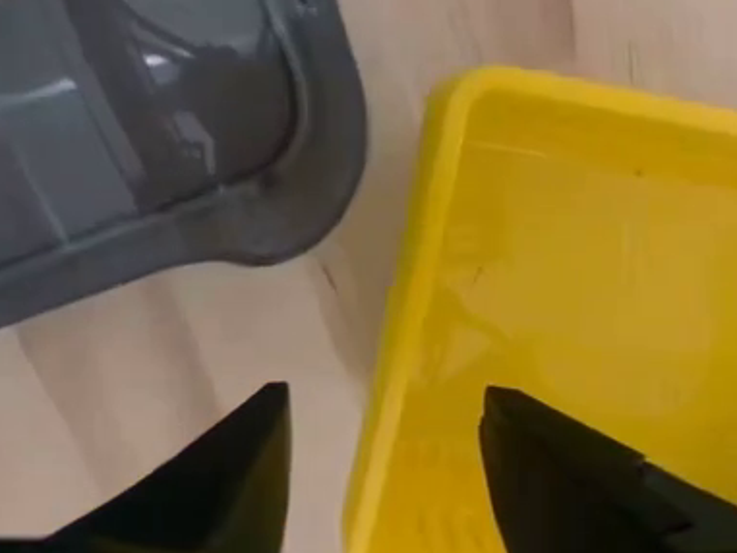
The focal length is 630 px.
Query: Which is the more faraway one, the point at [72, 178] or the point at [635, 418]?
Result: point at [635, 418]
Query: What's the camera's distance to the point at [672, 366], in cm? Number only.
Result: 20.3
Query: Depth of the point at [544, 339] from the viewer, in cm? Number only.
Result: 19.6
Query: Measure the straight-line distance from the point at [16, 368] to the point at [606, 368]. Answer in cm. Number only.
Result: 18.7
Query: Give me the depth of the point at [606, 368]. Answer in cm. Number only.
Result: 20.1
